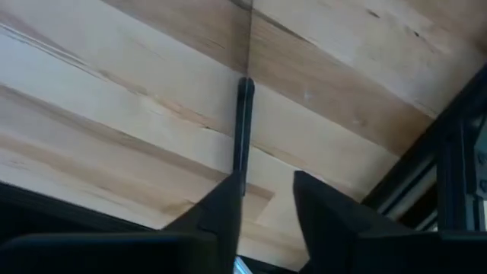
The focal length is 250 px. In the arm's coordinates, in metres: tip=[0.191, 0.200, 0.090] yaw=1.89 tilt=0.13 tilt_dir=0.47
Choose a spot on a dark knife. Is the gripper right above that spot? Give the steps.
Dark knife: pixel (243, 129)
Where the gripper would land: (259, 99)
Gap right in the picture ≈ -0.014 m
Gap up in the picture ≈ -0.025 m
Picture right, in the arm's axes = (cos(yaw), sin(yaw)) = (cos(1.89), sin(1.89)) = (-0.314, 0.949)
Picture up, in the arm's axes = (-sin(yaw), cos(yaw)) = (-0.949, -0.314)
Move = gap right · picture right + gap up · picture up = -0.014 · (-0.314, 0.949) + (-0.025) · (-0.949, -0.314) = (0.028, -0.005) m
Goal = tip + move = (0.191, 0.200) + (0.028, -0.005) = (0.219, 0.195) m
Distance to move = √(0.028² + (-0.005)²) = 0.028 m
Lined up (within 0.02 m)? 0.028 ≥ 0.02, so no
